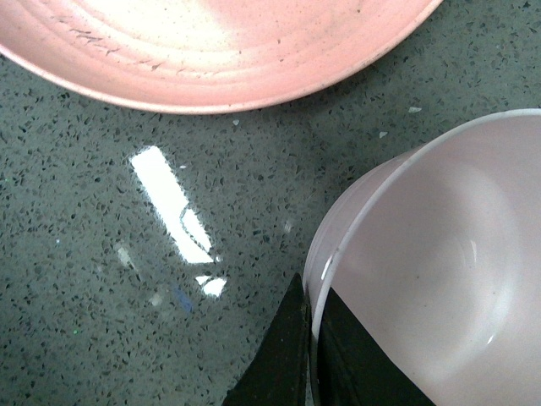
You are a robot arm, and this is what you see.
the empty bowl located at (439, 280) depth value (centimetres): 14.1
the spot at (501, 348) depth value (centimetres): 13.4
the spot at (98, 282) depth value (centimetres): 15.1
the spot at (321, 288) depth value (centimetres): 8.0
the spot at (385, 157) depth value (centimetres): 15.5
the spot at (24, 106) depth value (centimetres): 14.9
